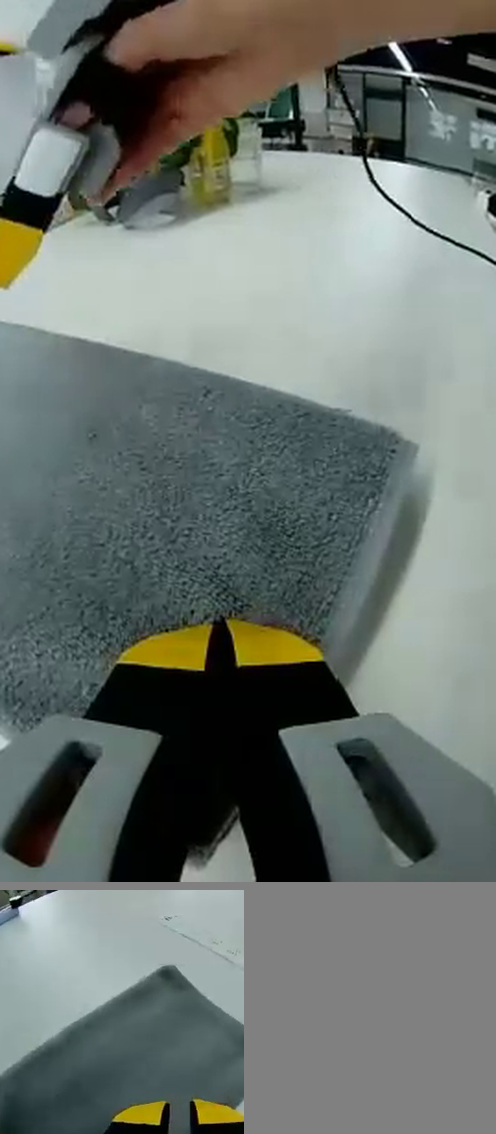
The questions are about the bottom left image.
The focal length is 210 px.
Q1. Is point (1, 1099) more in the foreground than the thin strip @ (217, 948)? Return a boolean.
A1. true

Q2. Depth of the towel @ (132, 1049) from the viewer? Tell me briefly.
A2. The estimated depth of the towel @ (132, 1049) from the camera is 0.23 metres.

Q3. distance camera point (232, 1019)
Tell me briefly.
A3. The distance from the camera to point (232, 1019) is 0.24 metres.

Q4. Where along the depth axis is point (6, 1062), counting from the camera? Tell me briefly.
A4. Point (6, 1062) appears at a camera distance of 0.24 metres.

